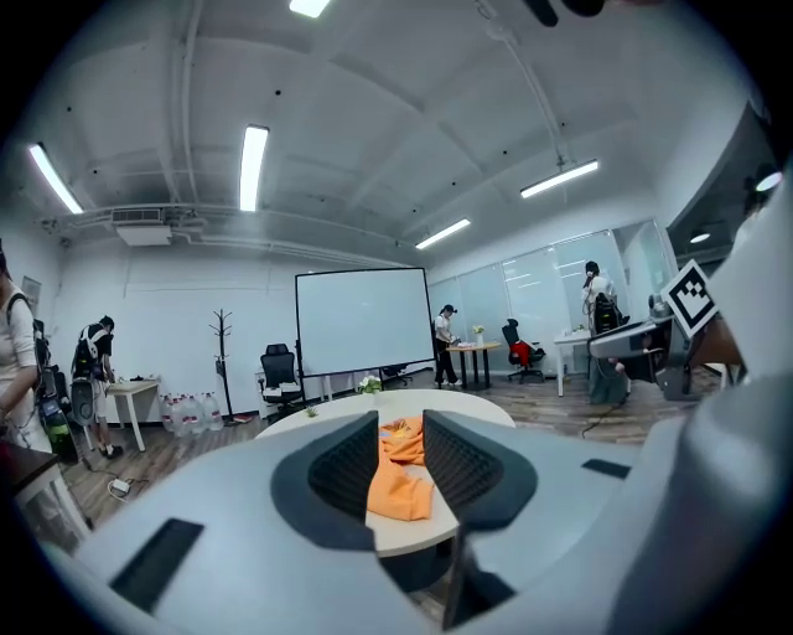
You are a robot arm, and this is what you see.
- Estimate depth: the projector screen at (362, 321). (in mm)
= 1609
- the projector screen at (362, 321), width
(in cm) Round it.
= 119
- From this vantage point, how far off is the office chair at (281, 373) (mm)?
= 2553
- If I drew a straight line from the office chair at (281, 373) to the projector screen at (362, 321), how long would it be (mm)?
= 1920
